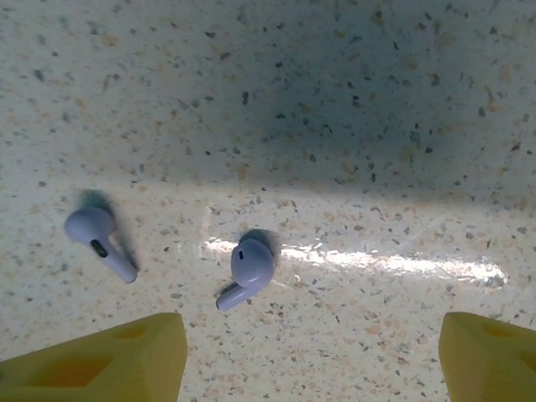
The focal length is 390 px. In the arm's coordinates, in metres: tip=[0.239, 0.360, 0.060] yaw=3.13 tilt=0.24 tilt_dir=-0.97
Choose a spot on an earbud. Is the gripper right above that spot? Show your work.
Earbud: pixel (252, 260)
Going straight down, the gripper lands at: (330, 250)
Error right in the image ≈ -0.025 m
Error up in the image ≈ -0.001 m
Image right, in the arm's axes = (cos(yaw), sin(yaw)) = (cos(3.13), sin(3.13)) = (-1.000, 0.012)
Image up, in the arm's axes = (-sin(yaw), cos(yaw)) = (-0.012, -1.000)
Move = error right · image right + error up · image up = -0.025 · (-1.000, 0.012) + (-0.001) · (-0.012, -1.000) = (0.025, 0.001) m
New position = tip + move = (0.239, 0.360) + (0.025, 0.001) = (0.264, 0.361) m
Length of the move = √(0.025² + 0.001²) = 0.025 m
Lined up (within 0.02 m)? 0.025 ≥ 0.02, so no
